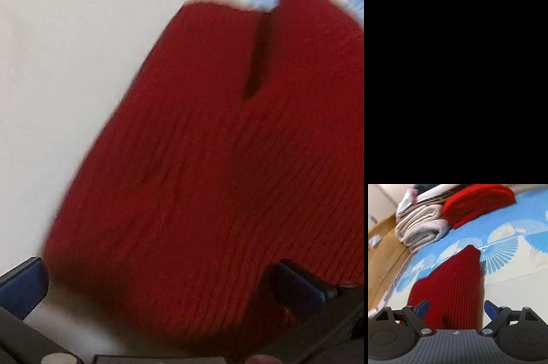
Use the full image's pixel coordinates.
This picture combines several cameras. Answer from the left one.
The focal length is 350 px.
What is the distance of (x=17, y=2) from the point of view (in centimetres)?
22.2

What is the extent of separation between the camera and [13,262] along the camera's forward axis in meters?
0.17

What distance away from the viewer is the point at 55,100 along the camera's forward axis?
0.21 meters

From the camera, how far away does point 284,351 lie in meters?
0.07

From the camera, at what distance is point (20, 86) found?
0.20 meters

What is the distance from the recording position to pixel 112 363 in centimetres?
6.2

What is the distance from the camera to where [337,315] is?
3.20 inches

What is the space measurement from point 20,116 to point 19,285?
121 mm

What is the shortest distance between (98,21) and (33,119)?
0.10 metres

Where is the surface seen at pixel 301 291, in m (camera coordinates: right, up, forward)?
(0.044, -0.039, 0.118)

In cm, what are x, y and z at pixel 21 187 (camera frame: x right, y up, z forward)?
(-8.8, -0.3, 18.1)

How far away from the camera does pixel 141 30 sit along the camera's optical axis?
0.836 ft

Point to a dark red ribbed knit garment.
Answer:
(257,165)
